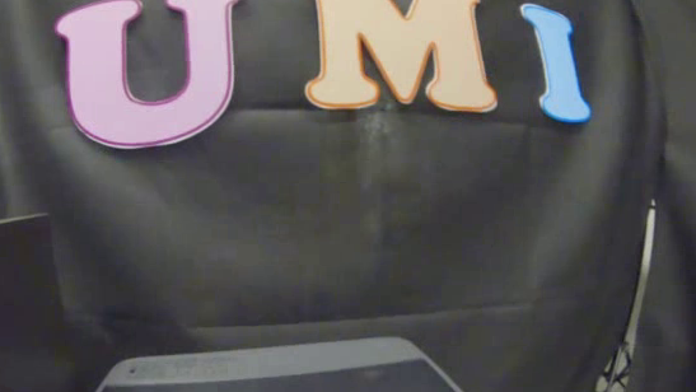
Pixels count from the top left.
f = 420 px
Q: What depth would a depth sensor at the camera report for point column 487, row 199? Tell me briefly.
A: The depth is 26.9 inches.
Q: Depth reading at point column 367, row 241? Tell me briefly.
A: 25.0 inches from the camera.
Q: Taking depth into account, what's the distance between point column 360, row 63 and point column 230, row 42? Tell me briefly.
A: roughly 7.6 inches
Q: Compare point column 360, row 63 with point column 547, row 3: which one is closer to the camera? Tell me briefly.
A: It looks like point column 360, row 63 is nearer.
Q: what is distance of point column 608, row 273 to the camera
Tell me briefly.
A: Looks like 30.4 inches.
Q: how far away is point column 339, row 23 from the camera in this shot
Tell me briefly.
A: 23.3 inches, roughly.
